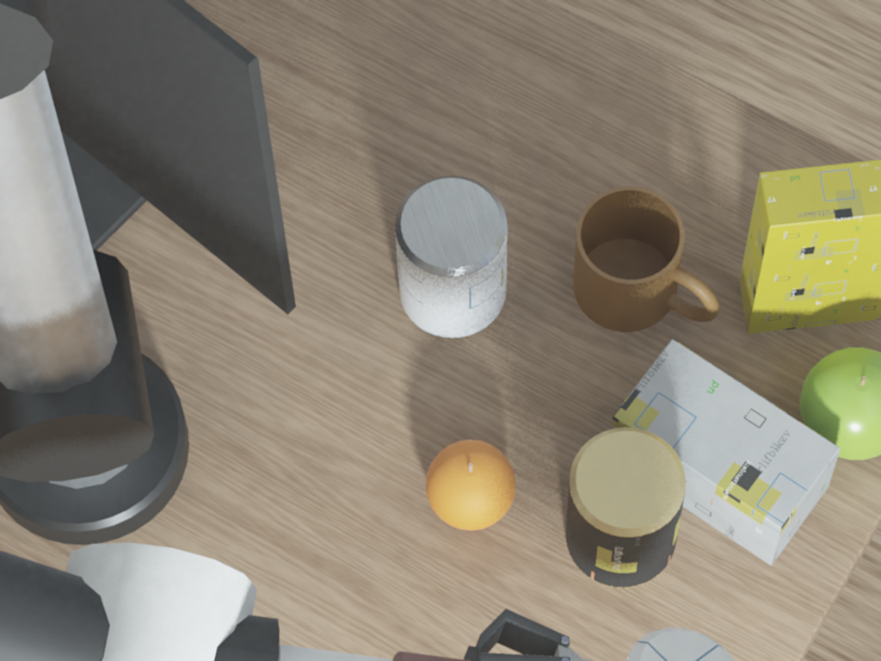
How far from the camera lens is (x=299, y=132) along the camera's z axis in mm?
2058

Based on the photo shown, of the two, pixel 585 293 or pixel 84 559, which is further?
pixel 585 293

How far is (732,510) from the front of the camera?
188.6 cm

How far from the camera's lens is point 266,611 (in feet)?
6.29

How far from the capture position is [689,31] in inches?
115.61

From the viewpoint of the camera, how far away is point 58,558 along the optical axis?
6.344 feet

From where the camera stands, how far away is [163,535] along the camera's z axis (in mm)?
1939

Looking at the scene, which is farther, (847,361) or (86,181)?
(86,181)

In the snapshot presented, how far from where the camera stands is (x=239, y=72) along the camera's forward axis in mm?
1612

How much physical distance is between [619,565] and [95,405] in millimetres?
360

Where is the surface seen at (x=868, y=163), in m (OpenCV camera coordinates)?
(0.274, -0.107, 1.850)

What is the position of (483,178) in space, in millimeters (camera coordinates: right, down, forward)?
(31, -107, 2041)

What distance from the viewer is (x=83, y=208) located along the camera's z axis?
2.03 meters

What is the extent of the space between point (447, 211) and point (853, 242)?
26.6 cm

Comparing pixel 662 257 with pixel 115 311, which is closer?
pixel 115 311

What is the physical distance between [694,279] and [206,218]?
32.9 cm

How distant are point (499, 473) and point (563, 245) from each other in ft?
0.66
